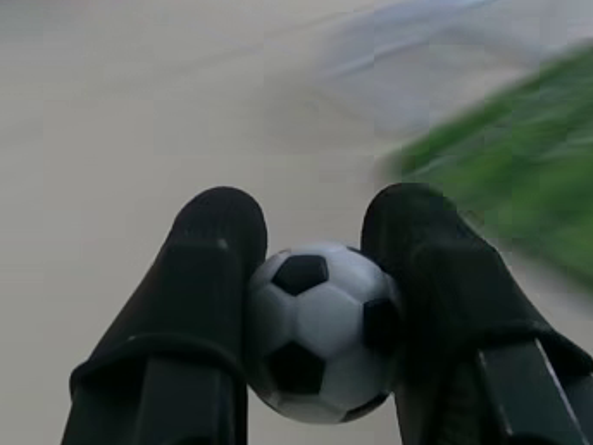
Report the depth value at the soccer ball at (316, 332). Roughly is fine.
3 inches.
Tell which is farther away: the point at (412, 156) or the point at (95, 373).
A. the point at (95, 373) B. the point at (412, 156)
B
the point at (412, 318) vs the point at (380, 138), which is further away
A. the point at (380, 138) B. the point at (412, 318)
A
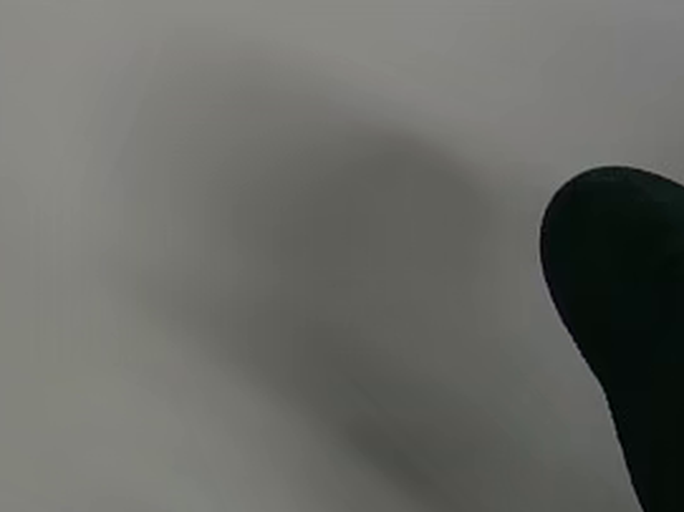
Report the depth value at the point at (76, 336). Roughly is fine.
5 inches.
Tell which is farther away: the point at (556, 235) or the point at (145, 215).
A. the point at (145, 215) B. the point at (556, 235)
A
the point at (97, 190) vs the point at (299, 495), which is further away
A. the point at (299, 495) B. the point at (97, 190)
B
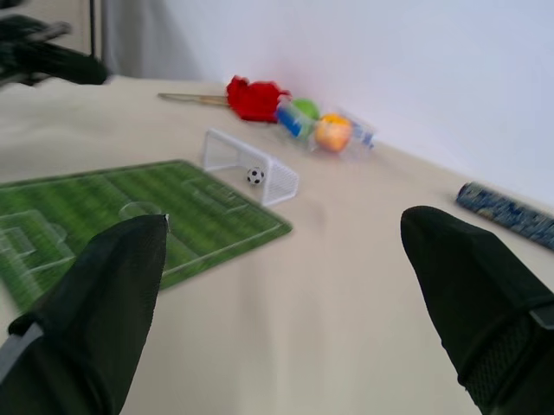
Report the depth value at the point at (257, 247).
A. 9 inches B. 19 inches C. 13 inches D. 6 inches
C
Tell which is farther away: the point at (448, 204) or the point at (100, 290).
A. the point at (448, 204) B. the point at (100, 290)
A
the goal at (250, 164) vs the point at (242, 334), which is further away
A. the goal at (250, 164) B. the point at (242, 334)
A
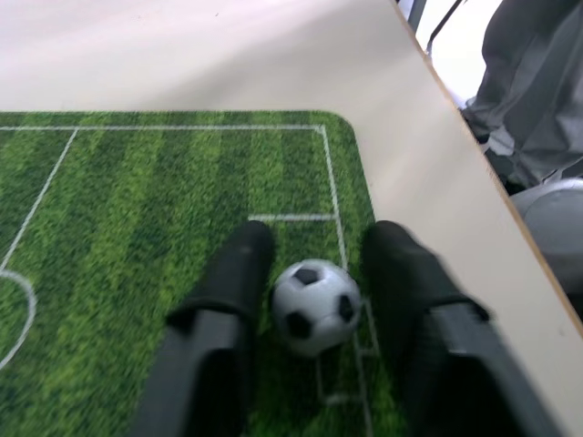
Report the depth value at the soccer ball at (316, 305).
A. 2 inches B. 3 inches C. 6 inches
B
